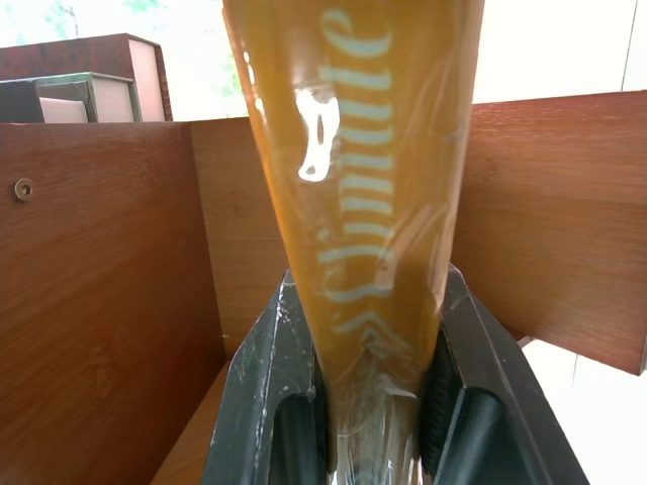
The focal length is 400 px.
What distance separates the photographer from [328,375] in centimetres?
6.2

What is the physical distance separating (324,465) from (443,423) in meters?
0.02

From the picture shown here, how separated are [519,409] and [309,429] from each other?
0.102 ft

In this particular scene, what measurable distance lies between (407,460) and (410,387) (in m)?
0.02

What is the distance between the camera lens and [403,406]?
0.06m

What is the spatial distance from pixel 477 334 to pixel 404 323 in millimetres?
15

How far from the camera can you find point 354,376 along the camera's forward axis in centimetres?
6.1

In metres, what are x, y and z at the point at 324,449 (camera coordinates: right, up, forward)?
(0.000, -0.035, 0.068)

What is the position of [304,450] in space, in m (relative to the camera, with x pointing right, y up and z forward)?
(-0.003, -0.033, 0.063)

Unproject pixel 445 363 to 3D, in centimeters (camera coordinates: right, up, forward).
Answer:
(1.9, -1.9, 6.2)

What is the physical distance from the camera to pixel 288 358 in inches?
2.46

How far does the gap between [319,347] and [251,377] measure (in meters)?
0.01

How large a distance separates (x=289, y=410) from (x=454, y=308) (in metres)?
0.03

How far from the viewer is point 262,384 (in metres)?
0.06

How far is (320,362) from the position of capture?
0.204 feet

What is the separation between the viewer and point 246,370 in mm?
63

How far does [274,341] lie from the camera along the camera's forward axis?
2.59 inches

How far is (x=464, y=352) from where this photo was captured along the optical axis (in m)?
0.06
